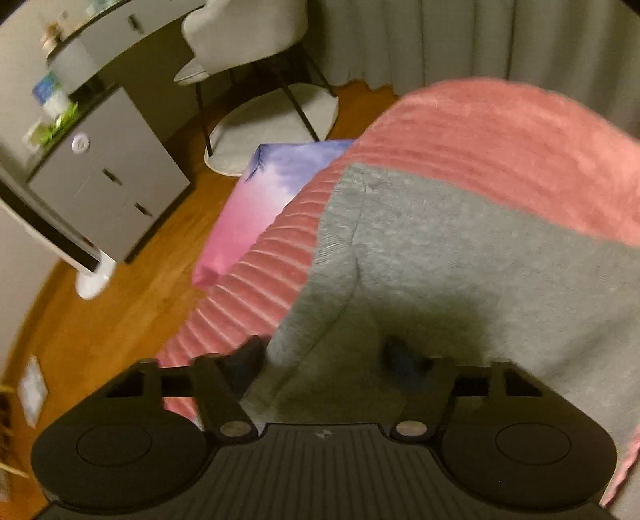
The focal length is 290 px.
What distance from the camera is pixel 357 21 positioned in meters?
0.774

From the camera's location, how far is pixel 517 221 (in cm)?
14.2

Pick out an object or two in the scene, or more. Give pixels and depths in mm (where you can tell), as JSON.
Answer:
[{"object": "wood floor", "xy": [119, 320], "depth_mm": 846}, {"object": "grey cabinet", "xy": [108, 176], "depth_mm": 683}, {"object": "pink ribbed bedspread", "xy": [500, 131], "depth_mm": 175}, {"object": "pink-purple sheet", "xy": [259, 199]}, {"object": "pant leg", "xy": [460, 247], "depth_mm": 144}, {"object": "chair", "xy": [247, 36], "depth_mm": 601}]

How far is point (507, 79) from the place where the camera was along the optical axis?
2.129 feet

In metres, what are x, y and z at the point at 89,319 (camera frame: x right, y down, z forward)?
(-0.899, 0.192, 0.874)

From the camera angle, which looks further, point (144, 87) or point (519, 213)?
point (144, 87)

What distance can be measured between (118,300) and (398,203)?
1.068 meters

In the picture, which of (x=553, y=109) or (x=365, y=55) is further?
(x=365, y=55)

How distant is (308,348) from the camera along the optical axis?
0.460ft

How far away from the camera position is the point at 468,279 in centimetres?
13.6

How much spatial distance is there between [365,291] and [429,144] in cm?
11.5

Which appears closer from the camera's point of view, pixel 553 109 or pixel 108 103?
pixel 553 109

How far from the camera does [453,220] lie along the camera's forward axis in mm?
152

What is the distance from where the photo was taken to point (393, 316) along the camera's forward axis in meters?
0.140

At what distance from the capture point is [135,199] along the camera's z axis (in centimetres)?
79.6

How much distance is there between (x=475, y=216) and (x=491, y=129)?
0.292ft

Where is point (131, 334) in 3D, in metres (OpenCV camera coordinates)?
(-0.629, 0.213, 0.814)

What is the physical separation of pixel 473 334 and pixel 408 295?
3.8 cm
